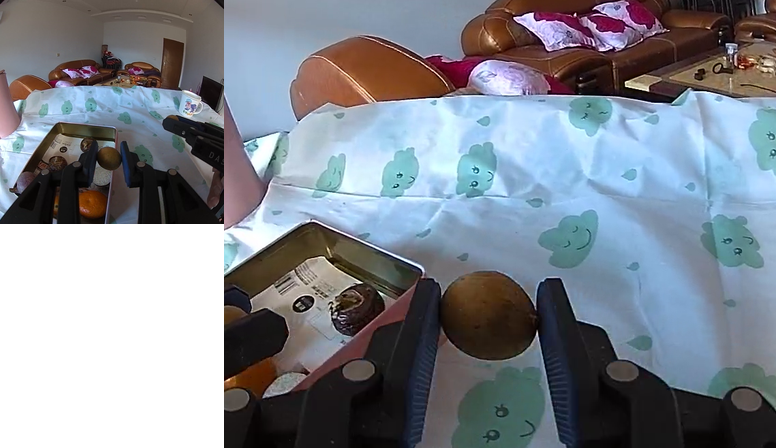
(1) Is point [371, 446] nearer the camera than point [774, 249], or is it the reverse?
A) point [774, 249]
B) point [371, 446]
Solution: B
(2) Which sits further from the lens, the similar yellow-brown fruit near [489, 321] or the tin near [372, 252]?
A) the tin
B) the similar yellow-brown fruit
Solution: A
(3) Could you estimate how far point [573, 353] is from the camera?
A) 8.8 centimeters
B) 2.2 centimeters
C) 4.4 centimeters
D) 17.6 centimeters
Solution: A
(4) Tell me how far into the scene point [245, 246] sits, measured from the camera.
A) 172.9 centimeters
B) 80.8 centimeters
C) 37.8 centimeters
Solution: C
(5) How far off is point [496, 265] from whoever took this picture?
A) 30.6 centimeters
B) 44.7 centimeters
C) 95.1 centimeters
D) 65.2 centimeters
Solution: A
